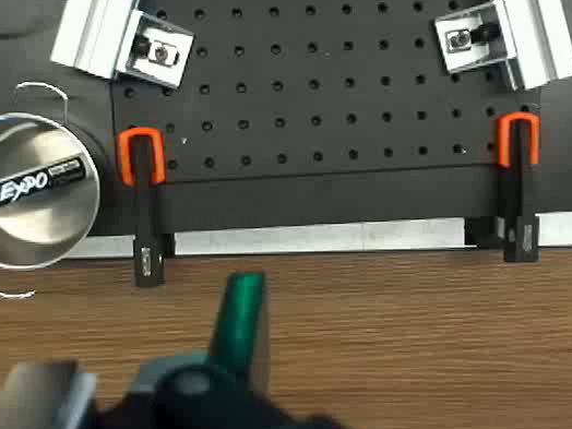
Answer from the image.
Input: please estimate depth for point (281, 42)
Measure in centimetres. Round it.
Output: Close to 58 centimetres.
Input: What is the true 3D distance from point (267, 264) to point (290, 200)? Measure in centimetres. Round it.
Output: It comes to 6 centimetres.
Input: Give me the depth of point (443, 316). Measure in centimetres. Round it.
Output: Roughly 63 centimetres from the viewpoint.
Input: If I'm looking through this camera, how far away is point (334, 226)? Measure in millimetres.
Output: I'd estimate 624 millimetres.
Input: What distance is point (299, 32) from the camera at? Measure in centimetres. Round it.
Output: That's 58 centimetres.
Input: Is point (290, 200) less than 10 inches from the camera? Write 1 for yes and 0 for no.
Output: 0
